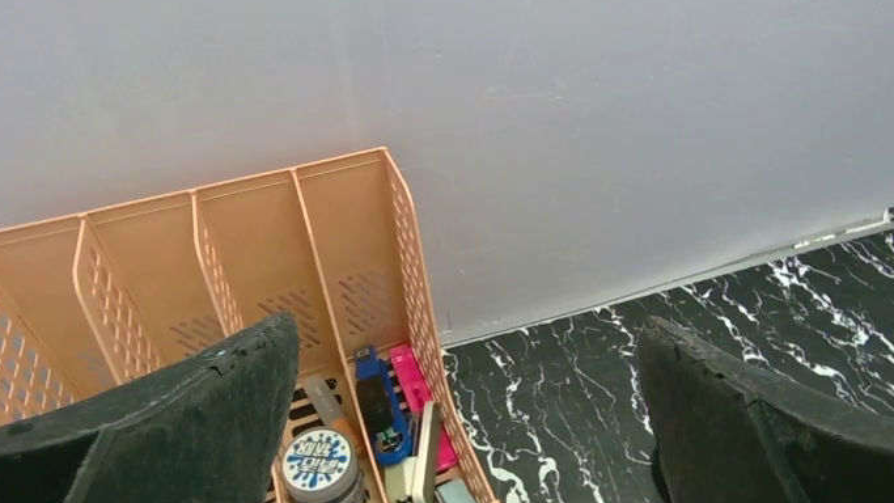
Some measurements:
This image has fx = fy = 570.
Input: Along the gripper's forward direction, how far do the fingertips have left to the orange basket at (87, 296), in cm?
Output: 15.2 cm
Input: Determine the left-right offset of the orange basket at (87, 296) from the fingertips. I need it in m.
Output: Left 0.274 m
